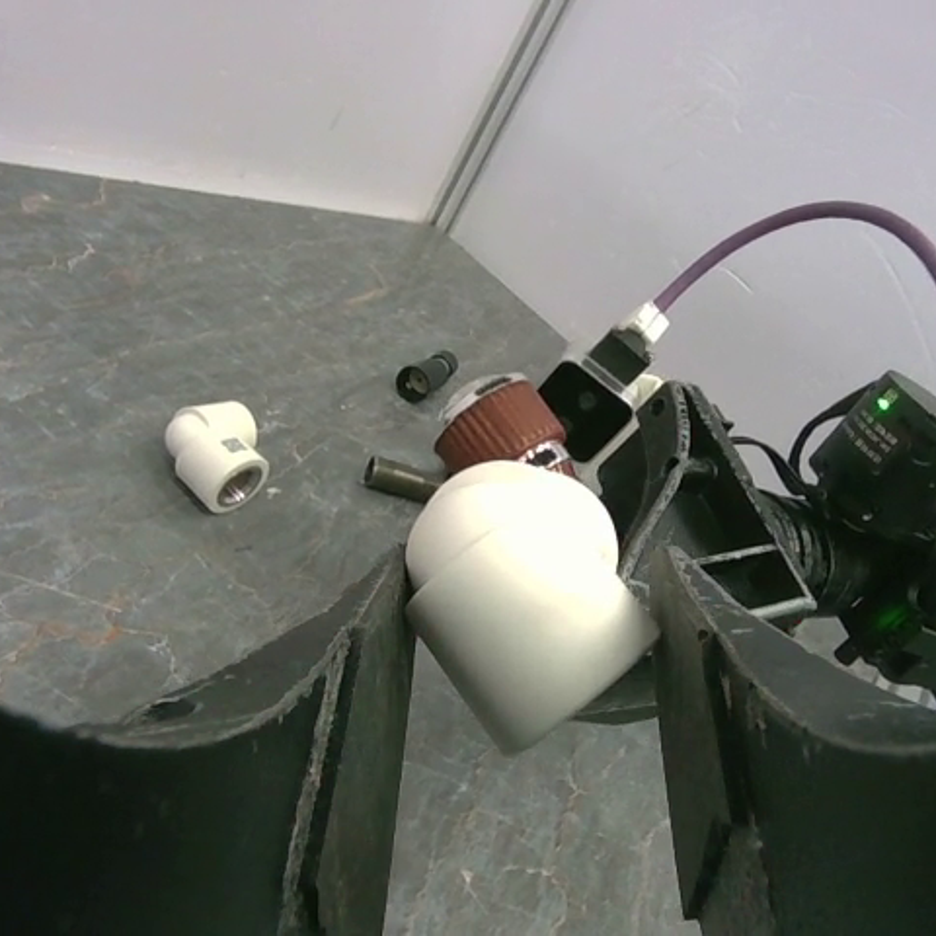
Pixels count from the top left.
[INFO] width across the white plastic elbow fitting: 0.042 m
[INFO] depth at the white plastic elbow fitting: 0.130 m
